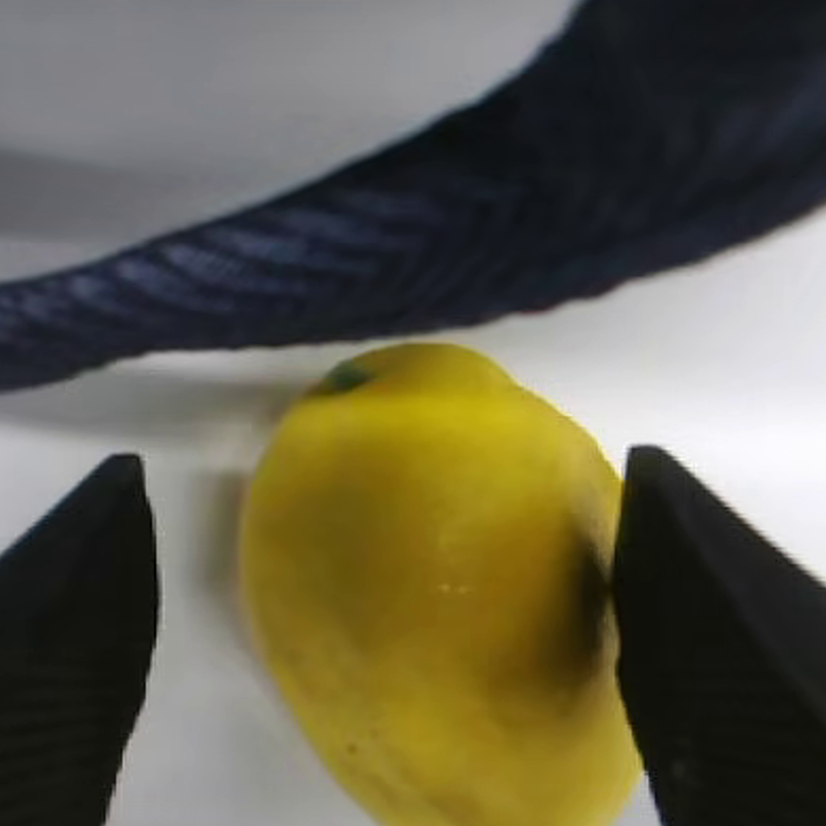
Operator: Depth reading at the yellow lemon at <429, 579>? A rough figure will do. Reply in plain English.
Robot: Estimated at 11 centimeters.
